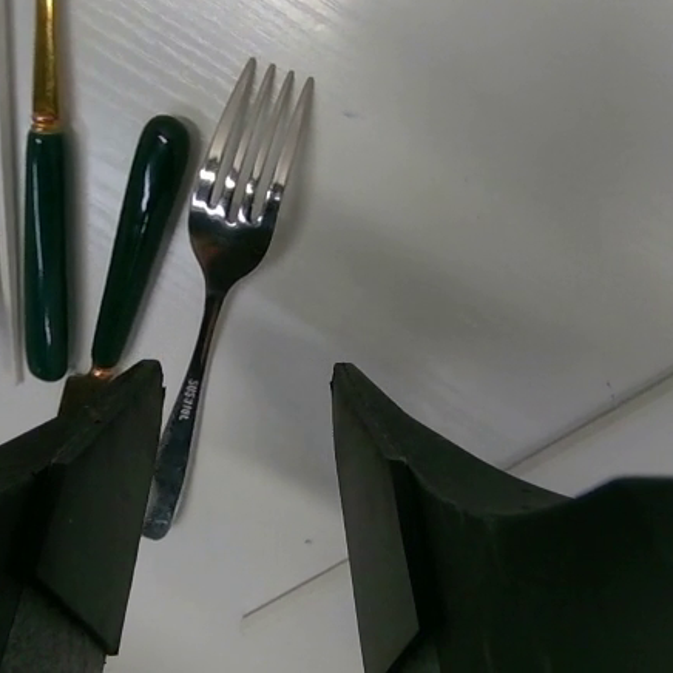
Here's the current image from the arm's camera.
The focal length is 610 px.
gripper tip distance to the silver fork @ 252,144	6.1cm
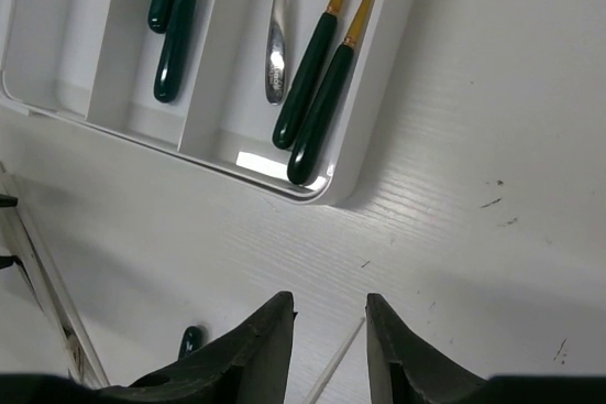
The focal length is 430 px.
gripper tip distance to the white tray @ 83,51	31.0cm
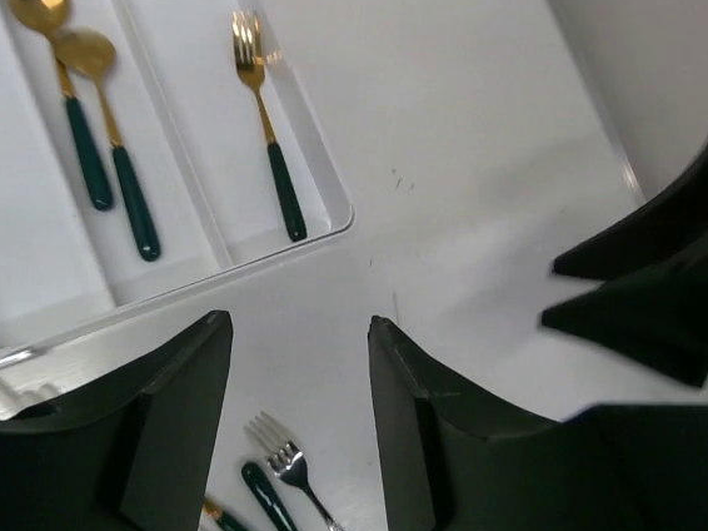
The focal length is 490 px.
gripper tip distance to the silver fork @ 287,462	24.3cm
